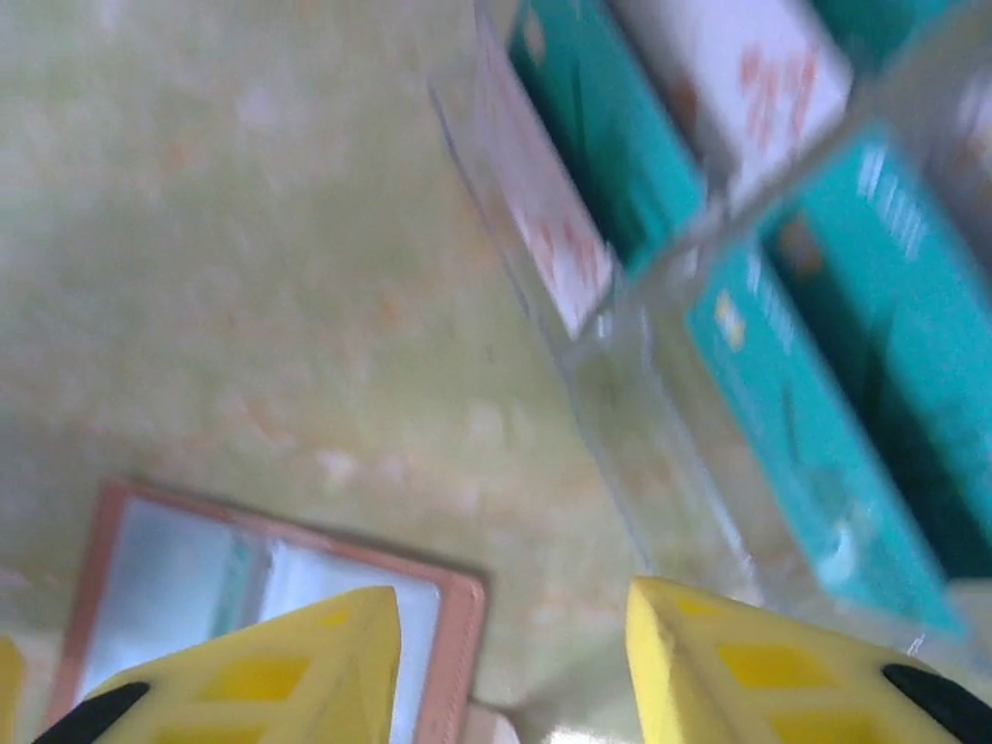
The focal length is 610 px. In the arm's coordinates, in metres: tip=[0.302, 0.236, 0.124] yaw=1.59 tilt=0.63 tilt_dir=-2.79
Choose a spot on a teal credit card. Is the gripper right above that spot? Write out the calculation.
Teal credit card: pixel (853, 526)
Going straight down, the gripper lands at: (588, 533)
Gap right in the picture ≈ 0.065 m
Gap up in the picture ≈ 0.007 m
Picture right, in the arm's axes = (cos(yaw), sin(yaw)) = (cos(1.59), sin(1.59)) = (-0.019, 1.000)
Picture up, in the arm's axes = (-sin(yaw), cos(yaw)) = (-1.000, -0.019)
Move = gap right · picture right + gap up · picture up = 0.065 · (-0.019, 1.000) + 0.007 · (-1.000, -0.019) = (-0.008, 0.065) m
Goal = tip + move = (0.302, 0.236) + (-0.008, 0.065) = (0.294, 0.301) m
Length of the move = √((-0.008)² + 0.065²) = 0.065 m
Lined up (within 0.02 m)? 0.065 ≥ 0.02, so no
